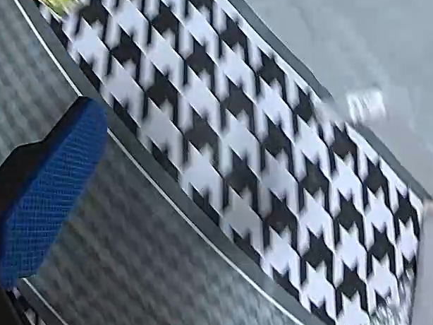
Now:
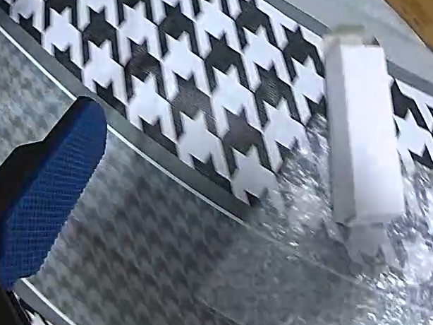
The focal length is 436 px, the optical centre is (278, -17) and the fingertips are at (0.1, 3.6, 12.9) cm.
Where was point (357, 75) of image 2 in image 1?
out of view
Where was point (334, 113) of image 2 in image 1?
[424, 274]
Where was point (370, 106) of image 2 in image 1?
out of view
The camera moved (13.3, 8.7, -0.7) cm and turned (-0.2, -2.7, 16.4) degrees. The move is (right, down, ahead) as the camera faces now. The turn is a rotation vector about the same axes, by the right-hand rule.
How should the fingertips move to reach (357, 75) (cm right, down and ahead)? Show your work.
In image 1: out of view, so can't triangulate
Depth ≈ 24.5 cm
Right of the camera ≈ 4.6 cm
Down from the camera ≈ 5.3 cm
Offset = (right, down, depth) - fingertips = (4.6, 5.3, 24.5) - (0.1, 3.6, 12.9) = (4.5, 1.7, 11.6) cm
Between the fingers? no
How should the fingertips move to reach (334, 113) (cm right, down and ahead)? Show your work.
In image 1: (424, 274)
Lens distortion: too large to triangulate
Depth ≈ 24.2 cm
Right of the camera ≈ 3.2 cm
Down from the camera ≈ 7.5 cm
Offset = (right, down, depth) - fingertips = (3.2, 7.5, 24.2) - (0.1, 3.6, 12.9) = (3.1, 3.9, 11.3) cm
Between the fingers? no
